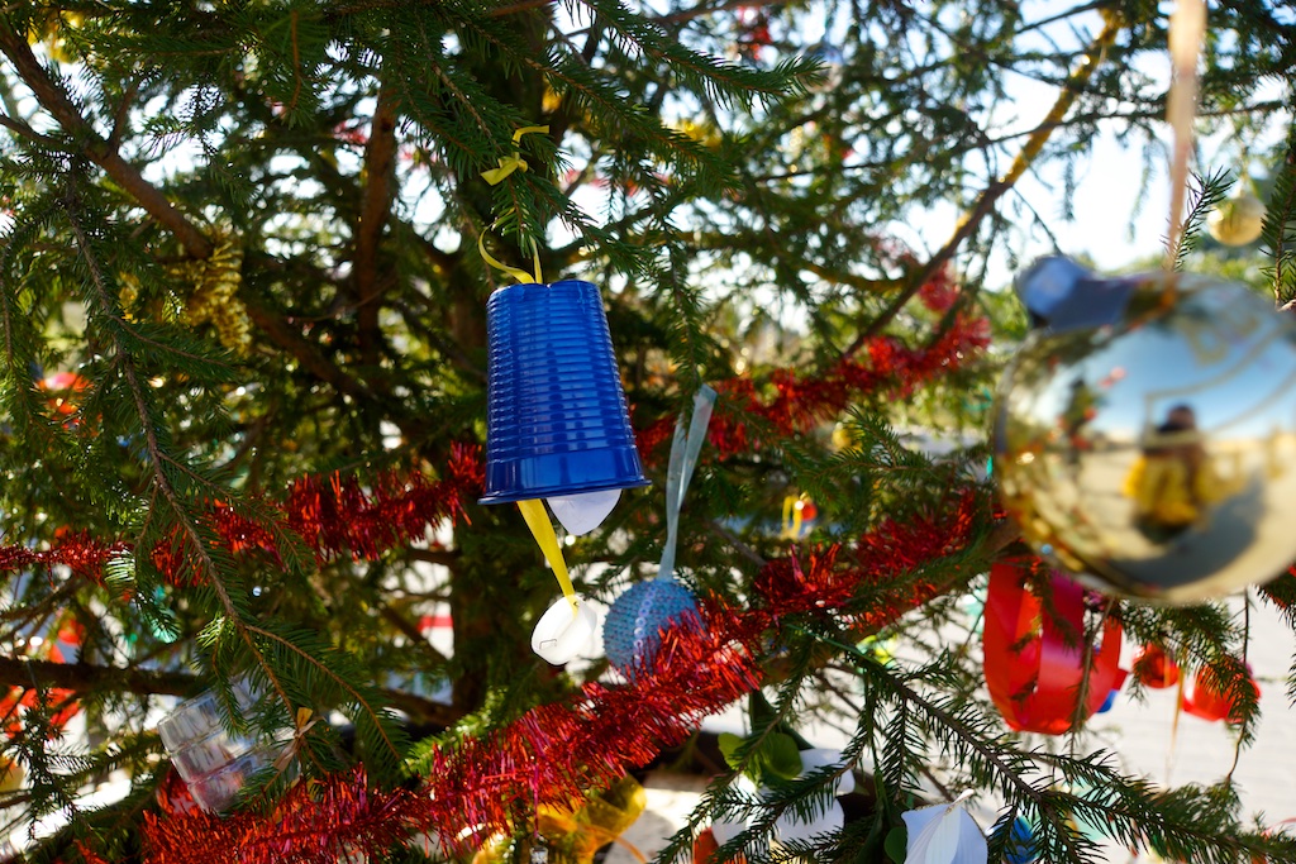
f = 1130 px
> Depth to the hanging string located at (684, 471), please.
Approx. 52.9 cm.
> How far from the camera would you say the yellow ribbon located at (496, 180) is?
Approx. 44.4 cm.
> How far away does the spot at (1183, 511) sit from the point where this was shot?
Approx. 29.9 cm.
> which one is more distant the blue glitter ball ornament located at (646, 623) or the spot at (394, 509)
The spot at (394, 509).
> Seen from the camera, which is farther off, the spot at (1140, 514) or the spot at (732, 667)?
The spot at (732, 667).
